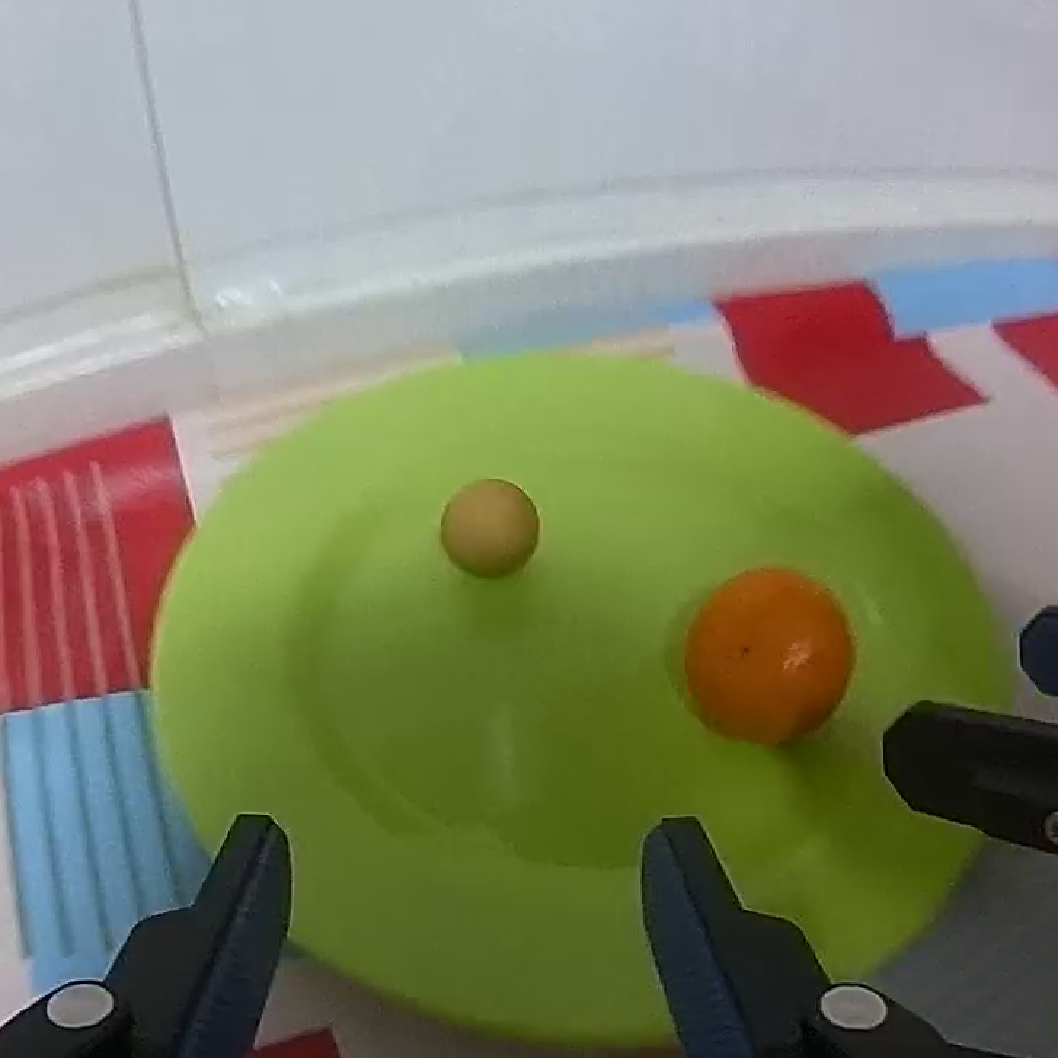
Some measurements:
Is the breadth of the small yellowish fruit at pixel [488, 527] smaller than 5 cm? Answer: yep
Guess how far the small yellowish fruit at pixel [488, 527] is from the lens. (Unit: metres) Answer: Its depth is about 0.238 m.
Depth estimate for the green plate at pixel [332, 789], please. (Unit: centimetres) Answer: It's about 19.3 cm away.
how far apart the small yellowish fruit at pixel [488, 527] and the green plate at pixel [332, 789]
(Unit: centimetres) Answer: Around 8.4 cm, point to point.
